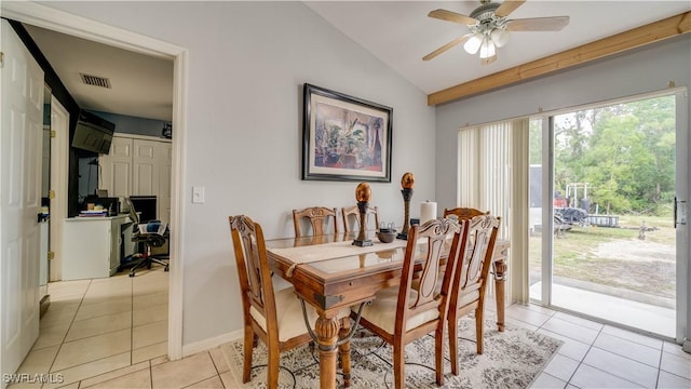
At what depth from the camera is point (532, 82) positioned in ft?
9.51

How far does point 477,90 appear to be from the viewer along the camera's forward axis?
3172mm

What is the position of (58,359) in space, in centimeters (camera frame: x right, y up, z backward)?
(-192, -110, -185)

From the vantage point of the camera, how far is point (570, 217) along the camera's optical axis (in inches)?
110

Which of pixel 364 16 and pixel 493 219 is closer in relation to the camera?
pixel 493 219

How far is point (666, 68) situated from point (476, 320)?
8.14ft

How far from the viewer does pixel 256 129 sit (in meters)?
2.27

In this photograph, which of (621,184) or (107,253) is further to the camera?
(107,253)

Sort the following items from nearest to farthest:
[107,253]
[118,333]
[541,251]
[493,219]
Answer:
[493,219] < [118,333] < [541,251] < [107,253]

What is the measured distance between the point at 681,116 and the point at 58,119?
6277 mm

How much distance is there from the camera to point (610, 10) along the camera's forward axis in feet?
6.79

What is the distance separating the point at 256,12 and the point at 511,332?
340 cm

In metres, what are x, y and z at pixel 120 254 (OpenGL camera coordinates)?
(-3.19, -0.85, -3.91)

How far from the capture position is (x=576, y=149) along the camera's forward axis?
9.02 feet

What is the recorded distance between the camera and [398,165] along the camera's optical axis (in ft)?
11.2

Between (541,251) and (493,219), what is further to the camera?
(541,251)

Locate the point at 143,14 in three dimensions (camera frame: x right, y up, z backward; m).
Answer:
(-1.32, 1.17, -1.80)

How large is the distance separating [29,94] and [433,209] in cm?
291

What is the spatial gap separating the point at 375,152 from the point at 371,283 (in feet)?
6.43

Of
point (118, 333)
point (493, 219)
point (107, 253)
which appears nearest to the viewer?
point (493, 219)

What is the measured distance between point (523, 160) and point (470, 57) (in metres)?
1.22

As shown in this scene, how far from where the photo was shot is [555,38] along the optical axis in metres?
2.42

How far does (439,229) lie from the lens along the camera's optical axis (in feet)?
4.66
